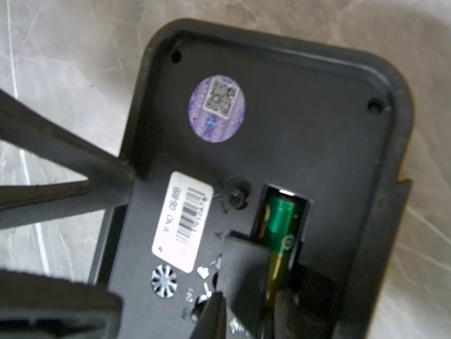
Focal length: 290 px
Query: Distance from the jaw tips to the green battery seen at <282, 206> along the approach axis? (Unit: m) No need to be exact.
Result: approximately 0.02 m
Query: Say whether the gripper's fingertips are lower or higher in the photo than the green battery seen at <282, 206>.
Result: lower
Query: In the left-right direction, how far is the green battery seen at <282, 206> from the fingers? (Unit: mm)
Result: right: 11 mm
